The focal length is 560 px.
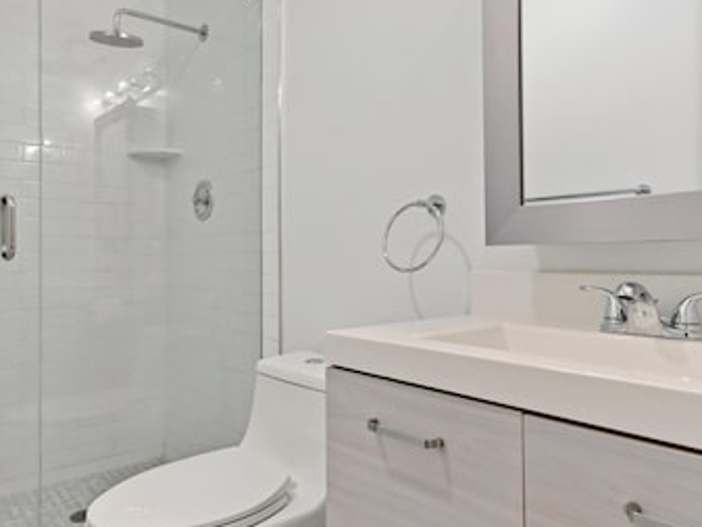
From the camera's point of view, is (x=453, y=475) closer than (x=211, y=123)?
Yes

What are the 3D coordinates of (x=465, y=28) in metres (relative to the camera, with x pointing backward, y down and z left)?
(-1.37, -0.56, -0.26)

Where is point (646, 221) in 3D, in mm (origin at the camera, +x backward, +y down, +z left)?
(-1037, -72, -505)

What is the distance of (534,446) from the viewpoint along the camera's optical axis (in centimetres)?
69

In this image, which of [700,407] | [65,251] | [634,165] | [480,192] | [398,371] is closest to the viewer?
[700,407]

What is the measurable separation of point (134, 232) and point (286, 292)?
792 millimetres

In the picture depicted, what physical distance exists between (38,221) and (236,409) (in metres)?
1.01

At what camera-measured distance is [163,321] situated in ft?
7.51

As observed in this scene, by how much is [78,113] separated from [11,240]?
0.55m

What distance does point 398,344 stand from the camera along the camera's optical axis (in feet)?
2.74

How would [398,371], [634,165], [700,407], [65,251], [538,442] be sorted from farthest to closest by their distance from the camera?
[65,251] > [634,165] > [398,371] > [538,442] > [700,407]

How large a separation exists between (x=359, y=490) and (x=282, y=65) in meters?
1.49

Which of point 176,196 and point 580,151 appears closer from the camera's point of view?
point 580,151

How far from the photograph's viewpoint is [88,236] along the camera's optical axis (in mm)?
2123

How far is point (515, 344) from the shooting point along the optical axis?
1131 mm

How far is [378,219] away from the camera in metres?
1.58

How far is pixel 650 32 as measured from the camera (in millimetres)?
1079

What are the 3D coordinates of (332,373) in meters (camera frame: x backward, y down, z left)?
(-0.95, 0.19, 0.04)

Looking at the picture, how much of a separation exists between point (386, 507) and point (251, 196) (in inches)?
55.5

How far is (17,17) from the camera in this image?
1996 mm

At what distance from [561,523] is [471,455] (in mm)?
128

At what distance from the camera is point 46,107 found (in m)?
2.02

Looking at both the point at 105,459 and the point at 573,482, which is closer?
the point at 573,482
